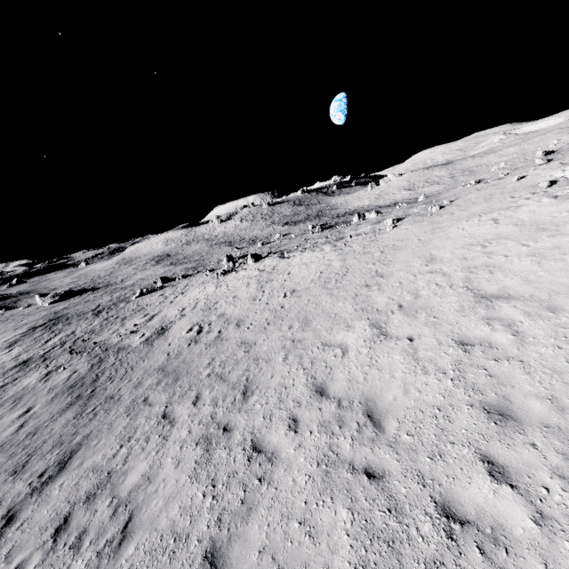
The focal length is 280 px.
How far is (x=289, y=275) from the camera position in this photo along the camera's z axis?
1962 cm

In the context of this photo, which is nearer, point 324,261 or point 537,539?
point 537,539

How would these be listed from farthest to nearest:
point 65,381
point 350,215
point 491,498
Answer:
point 350,215
point 65,381
point 491,498

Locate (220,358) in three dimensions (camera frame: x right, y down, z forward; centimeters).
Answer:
(-269, 310, 1189)

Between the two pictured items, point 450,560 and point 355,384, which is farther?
point 355,384

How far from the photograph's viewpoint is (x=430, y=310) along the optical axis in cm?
916

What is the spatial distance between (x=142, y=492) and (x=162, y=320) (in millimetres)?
15434

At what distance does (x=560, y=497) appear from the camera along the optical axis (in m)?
4.04

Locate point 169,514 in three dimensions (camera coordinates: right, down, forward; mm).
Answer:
(-2447, 4885, 6047)

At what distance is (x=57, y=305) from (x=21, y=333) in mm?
22052

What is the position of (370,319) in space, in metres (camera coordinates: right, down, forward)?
(3.06, 1.25, 10.16)

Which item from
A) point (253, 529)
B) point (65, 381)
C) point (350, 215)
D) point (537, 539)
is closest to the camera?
point (537, 539)

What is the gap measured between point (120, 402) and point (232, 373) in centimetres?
487

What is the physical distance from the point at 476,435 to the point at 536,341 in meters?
2.90

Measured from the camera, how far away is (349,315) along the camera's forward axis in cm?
1106

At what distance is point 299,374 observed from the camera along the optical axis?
8.92 m

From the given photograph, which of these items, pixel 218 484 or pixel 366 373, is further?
pixel 366 373

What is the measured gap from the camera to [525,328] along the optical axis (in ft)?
22.7

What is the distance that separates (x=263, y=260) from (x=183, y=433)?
23124mm

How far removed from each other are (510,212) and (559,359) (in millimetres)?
9135

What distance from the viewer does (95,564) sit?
559 centimetres

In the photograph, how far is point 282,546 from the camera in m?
4.79

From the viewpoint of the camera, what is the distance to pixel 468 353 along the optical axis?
7.01m
